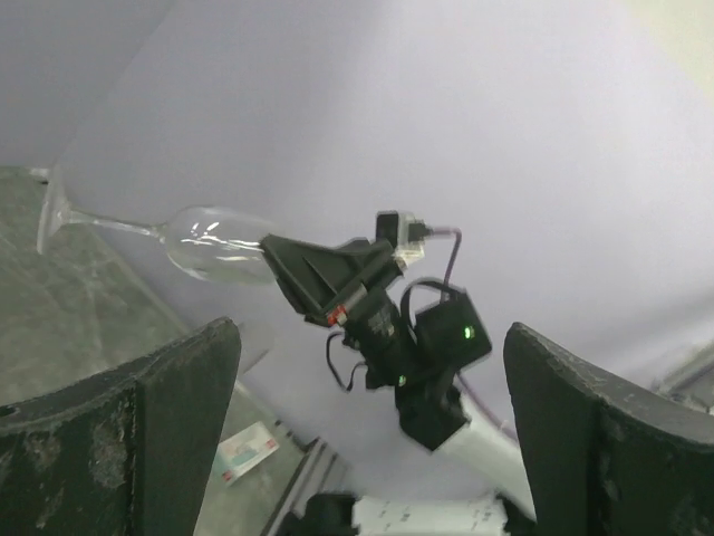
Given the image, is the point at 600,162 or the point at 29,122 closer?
the point at 600,162

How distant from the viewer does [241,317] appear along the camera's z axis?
897mm

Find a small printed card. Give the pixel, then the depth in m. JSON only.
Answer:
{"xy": [247, 452], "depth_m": 0.725}

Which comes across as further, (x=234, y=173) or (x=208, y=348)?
(x=234, y=173)

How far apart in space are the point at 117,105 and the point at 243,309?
16.43 inches

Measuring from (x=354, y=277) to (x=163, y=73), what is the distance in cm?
60.7

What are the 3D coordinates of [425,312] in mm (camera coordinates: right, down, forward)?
(71, 45, 487)

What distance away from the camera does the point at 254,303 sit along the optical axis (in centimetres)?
88.4

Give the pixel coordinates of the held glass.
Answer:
(211,240)

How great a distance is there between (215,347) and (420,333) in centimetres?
36.7

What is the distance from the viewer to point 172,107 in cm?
84.2

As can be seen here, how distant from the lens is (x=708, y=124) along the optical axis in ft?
2.207

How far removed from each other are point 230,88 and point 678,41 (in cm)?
70.7

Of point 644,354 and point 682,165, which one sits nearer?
point 682,165

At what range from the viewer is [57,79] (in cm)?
75.6

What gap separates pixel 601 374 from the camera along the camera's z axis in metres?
0.097

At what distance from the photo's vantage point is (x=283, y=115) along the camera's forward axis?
80.2cm

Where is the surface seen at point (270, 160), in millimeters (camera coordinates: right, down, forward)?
(-143, -181, 823)

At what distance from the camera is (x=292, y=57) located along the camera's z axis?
78.0cm
